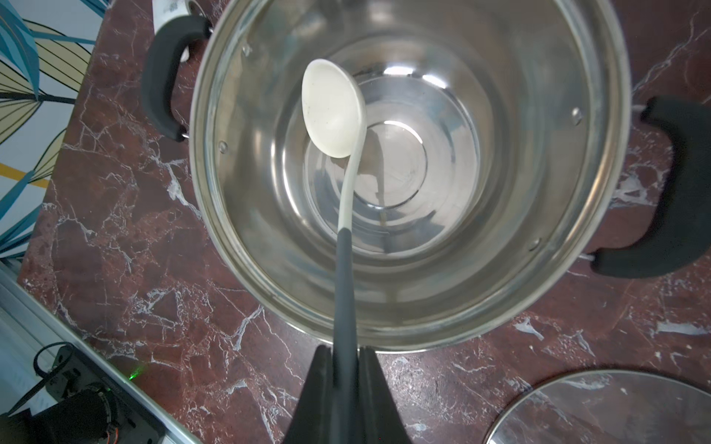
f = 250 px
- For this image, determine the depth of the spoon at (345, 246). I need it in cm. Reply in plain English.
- Along the camera's viewing axis, the spoon at (345, 246) is 11.9 centimeters out.
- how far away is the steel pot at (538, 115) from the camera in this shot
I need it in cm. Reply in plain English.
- The distance between the lens and the steel pot at (538, 115) is 16.2 centimeters.
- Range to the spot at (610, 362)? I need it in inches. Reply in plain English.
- The spot at (610, 362) is at a depth of 8.6 inches.
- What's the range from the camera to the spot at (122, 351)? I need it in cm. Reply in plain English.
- From the viewpoint of this photo, the spot at (122, 351) is 34.5 centimeters away.
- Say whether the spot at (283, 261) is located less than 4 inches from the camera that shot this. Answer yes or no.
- no
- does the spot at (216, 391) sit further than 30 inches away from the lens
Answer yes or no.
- no
